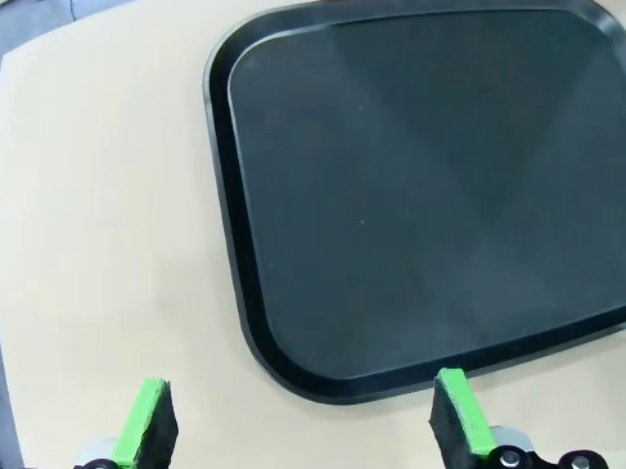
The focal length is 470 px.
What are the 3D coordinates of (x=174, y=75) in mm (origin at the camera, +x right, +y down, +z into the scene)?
(-99, -116, 313)

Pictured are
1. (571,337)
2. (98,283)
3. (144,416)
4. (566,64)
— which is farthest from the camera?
(566,64)

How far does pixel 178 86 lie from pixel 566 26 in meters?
0.310

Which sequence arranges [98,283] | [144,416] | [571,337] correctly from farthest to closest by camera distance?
[98,283], [571,337], [144,416]

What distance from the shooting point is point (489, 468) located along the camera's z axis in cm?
8.6

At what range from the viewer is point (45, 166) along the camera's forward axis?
0.300 meters

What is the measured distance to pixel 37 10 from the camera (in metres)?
1.405

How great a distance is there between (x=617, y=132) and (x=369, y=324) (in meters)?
0.240

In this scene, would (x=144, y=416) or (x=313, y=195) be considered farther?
(x=313, y=195)

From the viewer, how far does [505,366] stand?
251 mm

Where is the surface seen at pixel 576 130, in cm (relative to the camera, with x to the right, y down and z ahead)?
(19.2, -7.8, 29.6)

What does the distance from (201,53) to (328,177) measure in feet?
0.445

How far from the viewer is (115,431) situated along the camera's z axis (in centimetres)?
26.0

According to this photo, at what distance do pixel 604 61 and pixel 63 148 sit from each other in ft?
1.402

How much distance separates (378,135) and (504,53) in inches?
4.89

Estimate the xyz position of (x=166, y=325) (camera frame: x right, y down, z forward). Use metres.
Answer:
(-0.091, 0.056, 0.274)

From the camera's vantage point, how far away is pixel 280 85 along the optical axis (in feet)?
1.000

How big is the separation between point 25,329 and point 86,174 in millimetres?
118

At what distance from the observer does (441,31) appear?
31.4 centimetres

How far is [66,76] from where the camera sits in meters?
0.317

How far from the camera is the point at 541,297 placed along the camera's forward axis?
0.890 feet

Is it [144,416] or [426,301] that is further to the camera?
[426,301]
